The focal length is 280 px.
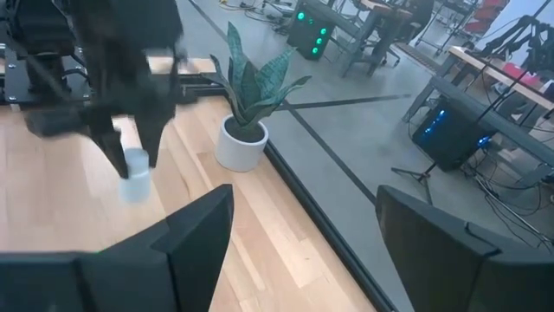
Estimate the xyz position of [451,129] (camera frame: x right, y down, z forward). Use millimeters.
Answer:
(1688, -252, 2703)

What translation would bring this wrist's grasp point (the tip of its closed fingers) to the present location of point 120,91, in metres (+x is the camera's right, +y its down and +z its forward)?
(-0.174, -0.085, 0.181)

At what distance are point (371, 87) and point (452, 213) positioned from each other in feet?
6.36

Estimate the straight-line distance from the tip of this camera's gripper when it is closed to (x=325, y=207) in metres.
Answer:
1.82

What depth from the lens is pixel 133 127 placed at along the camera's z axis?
0.56 m

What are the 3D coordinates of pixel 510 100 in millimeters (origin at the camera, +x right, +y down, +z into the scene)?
(2201, -515, 2623)

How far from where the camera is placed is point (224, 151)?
544 millimetres

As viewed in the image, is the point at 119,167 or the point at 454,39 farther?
the point at 454,39

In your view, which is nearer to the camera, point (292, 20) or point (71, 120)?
point (71, 120)

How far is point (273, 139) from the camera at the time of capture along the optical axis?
220.3cm

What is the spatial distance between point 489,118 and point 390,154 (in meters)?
0.97

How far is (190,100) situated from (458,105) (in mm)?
2964

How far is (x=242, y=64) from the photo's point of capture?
0.48 metres

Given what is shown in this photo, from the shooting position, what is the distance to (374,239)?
180.5 cm

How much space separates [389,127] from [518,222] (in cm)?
143.8

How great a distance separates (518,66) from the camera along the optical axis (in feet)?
8.80

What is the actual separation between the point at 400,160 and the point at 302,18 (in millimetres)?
2130

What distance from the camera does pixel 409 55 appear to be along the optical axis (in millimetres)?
4473

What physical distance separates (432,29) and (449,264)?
16.951ft

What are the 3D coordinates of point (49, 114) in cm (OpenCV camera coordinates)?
(-21.6, -3.9, 26.3)

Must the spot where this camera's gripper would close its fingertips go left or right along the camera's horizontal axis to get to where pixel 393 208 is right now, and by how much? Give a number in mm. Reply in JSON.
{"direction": "right", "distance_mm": 28}

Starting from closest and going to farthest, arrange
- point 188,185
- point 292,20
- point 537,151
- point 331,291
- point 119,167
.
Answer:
point 119,167 < point 331,291 < point 188,185 < point 537,151 < point 292,20

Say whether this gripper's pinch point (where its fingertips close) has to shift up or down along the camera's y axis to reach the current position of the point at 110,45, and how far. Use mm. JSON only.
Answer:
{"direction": "up", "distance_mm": 121}

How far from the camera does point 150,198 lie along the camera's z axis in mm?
460

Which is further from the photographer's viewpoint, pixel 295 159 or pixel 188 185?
pixel 295 159

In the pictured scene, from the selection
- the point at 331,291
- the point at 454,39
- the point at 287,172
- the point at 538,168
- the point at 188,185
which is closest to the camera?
the point at 331,291

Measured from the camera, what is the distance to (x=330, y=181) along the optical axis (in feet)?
6.80
